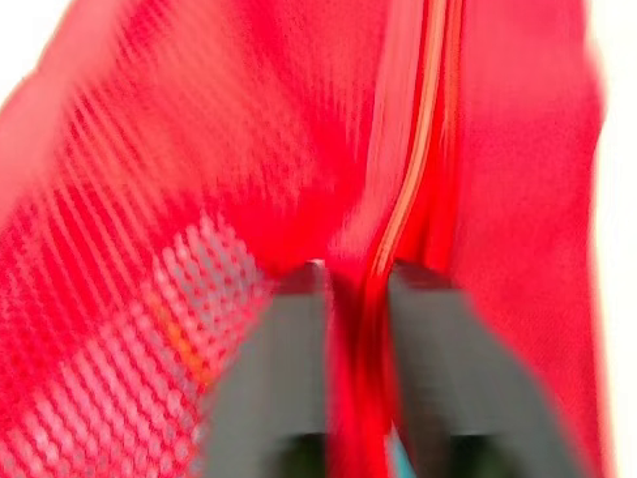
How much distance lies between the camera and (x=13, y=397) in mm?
105

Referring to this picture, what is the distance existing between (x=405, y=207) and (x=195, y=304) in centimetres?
4.8

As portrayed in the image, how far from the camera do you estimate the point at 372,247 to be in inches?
4.00

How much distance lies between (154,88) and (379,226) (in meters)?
0.070

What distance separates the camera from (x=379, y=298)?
0.309 feet

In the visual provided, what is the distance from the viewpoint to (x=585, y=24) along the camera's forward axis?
15.1cm

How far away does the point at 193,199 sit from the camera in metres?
0.116

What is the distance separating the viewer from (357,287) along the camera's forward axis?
96 millimetres

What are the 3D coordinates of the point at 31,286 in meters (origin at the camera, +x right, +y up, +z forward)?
(-0.064, -0.011, 0.113)

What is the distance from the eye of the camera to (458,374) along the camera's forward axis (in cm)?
6.6

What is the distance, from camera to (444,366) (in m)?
0.067

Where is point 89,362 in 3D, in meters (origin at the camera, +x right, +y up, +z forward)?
(-0.048, -0.026, 0.106)

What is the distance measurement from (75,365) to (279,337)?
0.059 m

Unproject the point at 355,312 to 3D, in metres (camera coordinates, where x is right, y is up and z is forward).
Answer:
(0.007, -0.013, 0.093)

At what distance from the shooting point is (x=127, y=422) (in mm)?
100

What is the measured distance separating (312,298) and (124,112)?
8.0 cm

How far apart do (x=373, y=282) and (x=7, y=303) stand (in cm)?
8.2

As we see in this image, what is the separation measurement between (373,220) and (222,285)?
0.034 metres
